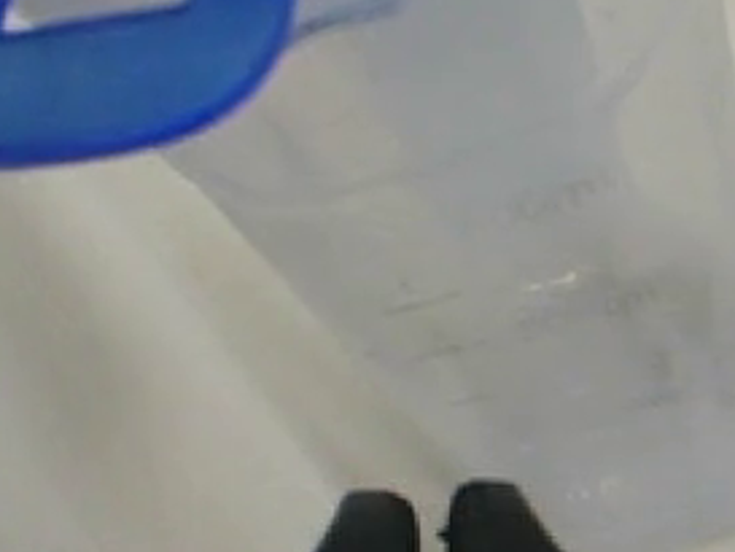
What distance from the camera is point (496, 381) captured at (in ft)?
0.608

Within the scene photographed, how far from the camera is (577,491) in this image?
21.7cm

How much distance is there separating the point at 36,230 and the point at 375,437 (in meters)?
0.125

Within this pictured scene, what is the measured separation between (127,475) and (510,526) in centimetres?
20.3

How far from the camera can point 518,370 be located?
0.183 metres

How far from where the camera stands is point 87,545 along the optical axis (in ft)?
0.955

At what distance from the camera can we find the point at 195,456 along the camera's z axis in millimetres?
293

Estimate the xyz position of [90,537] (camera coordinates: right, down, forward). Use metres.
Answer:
(-0.061, 0.057, 0.292)

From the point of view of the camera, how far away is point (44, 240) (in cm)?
34.9

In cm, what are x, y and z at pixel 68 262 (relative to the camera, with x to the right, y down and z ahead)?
(-7.7, -0.3, 34.1)

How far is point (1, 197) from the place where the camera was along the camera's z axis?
36.5 centimetres

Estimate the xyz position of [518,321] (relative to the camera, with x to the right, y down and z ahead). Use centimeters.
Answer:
(2.0, 0.6, 17.3)

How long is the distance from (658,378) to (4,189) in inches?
8.95

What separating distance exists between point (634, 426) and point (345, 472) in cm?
8.9

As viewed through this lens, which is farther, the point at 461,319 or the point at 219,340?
the point at 219,340

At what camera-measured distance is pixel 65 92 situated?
0.117 metres

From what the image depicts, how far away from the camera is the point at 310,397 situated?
0.289m

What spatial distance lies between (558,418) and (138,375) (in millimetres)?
142

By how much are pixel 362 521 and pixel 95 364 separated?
22.1 centimetres
